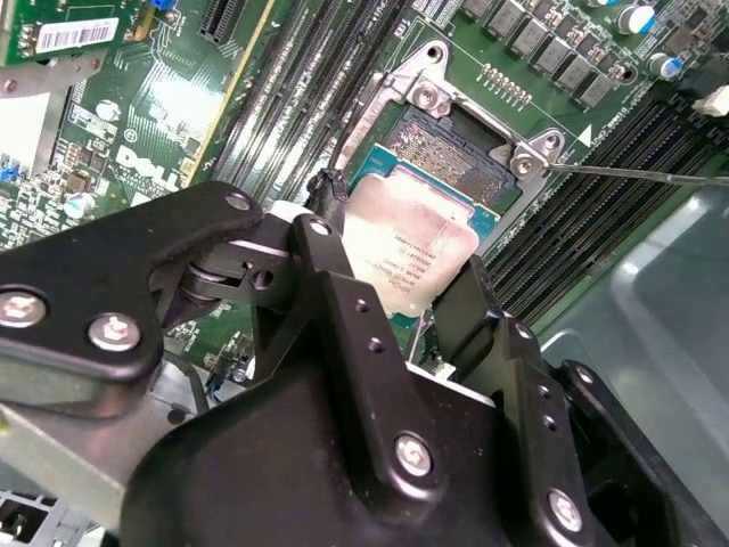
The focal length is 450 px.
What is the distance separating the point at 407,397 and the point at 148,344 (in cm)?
3.8

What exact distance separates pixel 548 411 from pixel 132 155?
0.177 m

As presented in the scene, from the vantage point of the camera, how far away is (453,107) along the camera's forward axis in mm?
167

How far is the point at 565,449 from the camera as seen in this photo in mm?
79

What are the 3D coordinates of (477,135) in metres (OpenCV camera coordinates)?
(0.044, -0.052, 0.172)

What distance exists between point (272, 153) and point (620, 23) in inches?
5.13

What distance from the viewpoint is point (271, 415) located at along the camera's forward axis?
0.208ft

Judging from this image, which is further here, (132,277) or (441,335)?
(441,335)

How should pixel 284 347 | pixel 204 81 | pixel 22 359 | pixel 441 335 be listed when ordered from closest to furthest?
pixel 22 359
pixel 284 347
pixel 441 335
pixel 204 81

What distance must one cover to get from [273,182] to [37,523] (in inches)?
7.60

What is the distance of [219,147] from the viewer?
16.4 cm

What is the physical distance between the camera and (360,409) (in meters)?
0.064

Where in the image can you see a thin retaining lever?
(638, 173)

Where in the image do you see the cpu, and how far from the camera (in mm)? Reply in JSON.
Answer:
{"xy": [412, 245], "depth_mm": 141}

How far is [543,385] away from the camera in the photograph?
9.5 centimetres

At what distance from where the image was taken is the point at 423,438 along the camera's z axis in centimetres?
6.4

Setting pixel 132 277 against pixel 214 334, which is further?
pixel 214 334

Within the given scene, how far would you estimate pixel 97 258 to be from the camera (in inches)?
2.72

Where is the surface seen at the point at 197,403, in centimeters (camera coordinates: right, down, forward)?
(-8.0, 6.5, 21.6)

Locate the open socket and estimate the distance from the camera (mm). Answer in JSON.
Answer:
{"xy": [450, 155], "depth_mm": 174}
